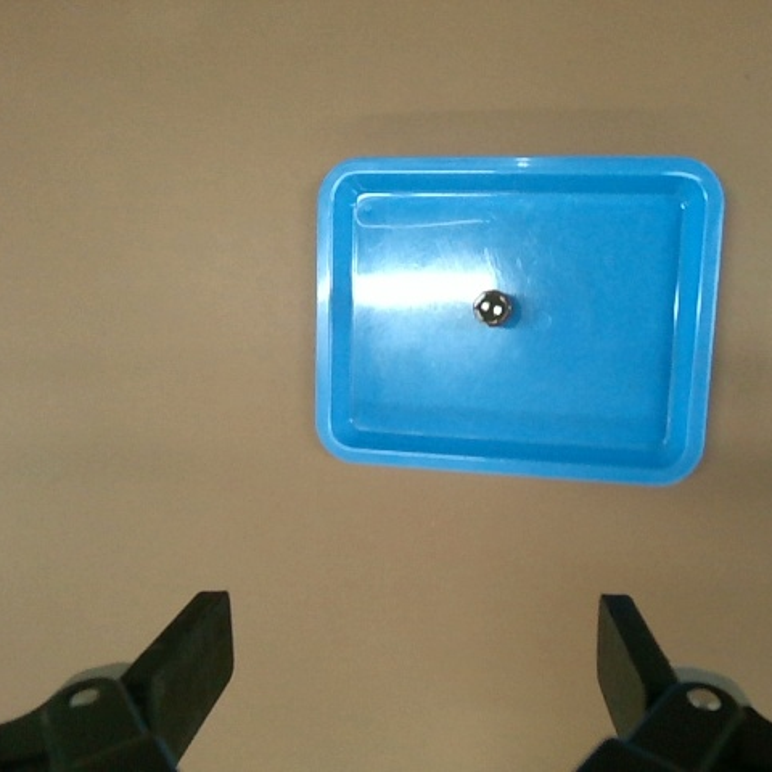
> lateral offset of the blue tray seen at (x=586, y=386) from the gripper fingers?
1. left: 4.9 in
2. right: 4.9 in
2
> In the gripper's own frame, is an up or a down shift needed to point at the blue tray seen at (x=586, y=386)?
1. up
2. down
1
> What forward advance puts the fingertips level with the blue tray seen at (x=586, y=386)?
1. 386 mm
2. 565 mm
1
